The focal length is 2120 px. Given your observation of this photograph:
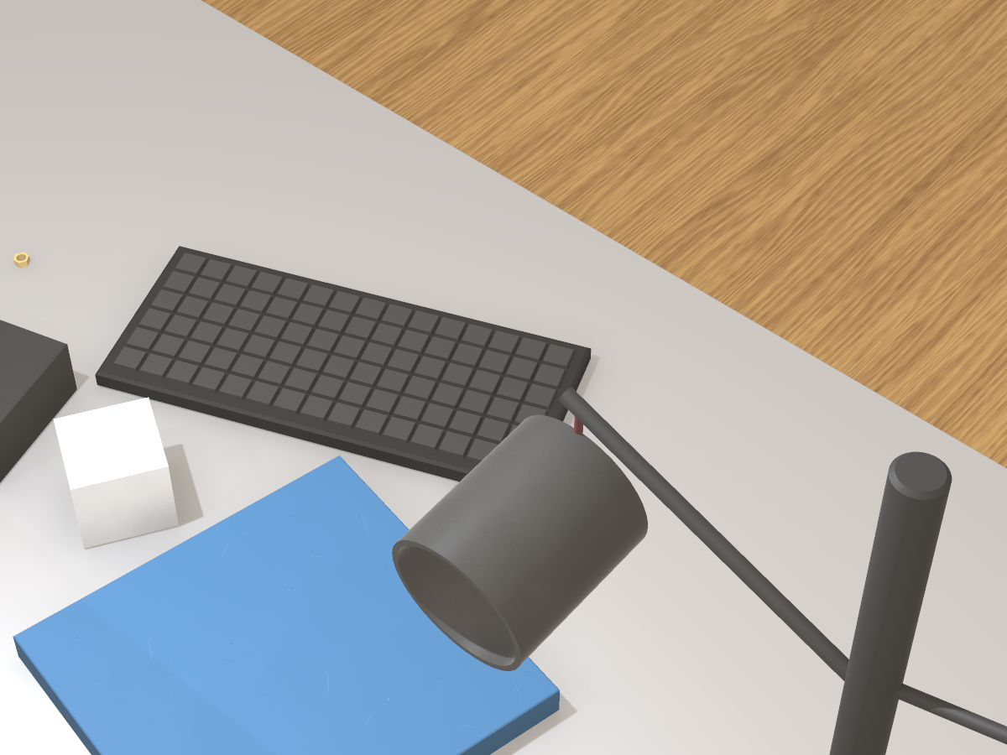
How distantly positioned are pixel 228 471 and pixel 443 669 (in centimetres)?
22.0

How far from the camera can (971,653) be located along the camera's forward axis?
1.26m

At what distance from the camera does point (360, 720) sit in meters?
1.20

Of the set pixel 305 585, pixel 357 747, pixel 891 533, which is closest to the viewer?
pixel 891 533

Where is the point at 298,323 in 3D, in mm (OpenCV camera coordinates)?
(-138, -36, 1423)

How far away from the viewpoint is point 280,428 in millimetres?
1368

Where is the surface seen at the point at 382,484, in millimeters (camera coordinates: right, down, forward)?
(-77, 68, 1346)

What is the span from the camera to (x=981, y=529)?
4.335 ft

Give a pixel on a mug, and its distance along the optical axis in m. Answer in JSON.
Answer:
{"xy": [521, 541], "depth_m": 0.861}

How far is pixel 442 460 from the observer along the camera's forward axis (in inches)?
52.78

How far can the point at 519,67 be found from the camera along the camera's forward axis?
305.6 centimetres

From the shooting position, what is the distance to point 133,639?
4.058 feet

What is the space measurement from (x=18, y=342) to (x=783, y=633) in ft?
1.71

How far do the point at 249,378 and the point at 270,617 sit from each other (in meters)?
0.20

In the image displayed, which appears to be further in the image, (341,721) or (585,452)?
(341,721)

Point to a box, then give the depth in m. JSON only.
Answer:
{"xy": [277, 644], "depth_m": 1.235}

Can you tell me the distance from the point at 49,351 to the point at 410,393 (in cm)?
23.4

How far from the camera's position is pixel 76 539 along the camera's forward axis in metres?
1.31

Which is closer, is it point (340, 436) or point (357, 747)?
point (357, 747)
